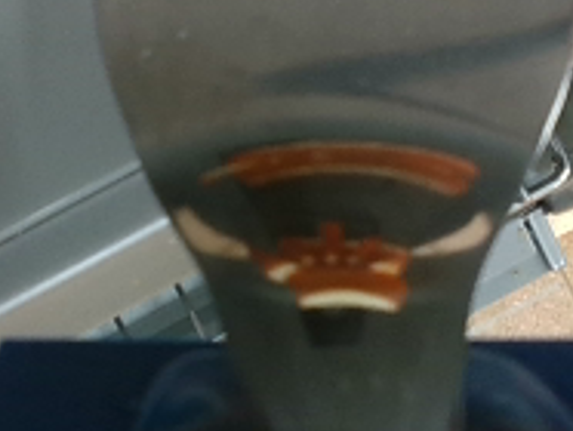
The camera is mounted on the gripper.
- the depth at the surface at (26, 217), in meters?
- 0.136m from the camera.
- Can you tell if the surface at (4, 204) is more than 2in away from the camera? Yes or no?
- yes
